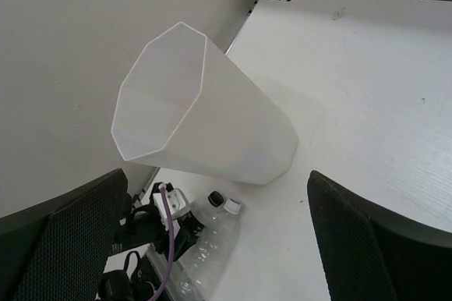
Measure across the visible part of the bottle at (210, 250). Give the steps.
True span ≈ 24.1 cm
Opposite edges: (187, 300), (234, 199)
Span in pixels = √((234 − 187)² + (300 − 199)²) = 111 px
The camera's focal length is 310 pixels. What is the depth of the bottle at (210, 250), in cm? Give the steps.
Depth = focal length × true span / span in pixels = 310 × 24.1 / 111 = 67.3 cm
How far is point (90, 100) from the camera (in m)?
0.746
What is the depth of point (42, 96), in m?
0.677
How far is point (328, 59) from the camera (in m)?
0.611
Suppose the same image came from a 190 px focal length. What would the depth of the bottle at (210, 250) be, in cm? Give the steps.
Depth = focal length × true span / span in pixels = 190 × 24.1 / 111 = 41.3 cm
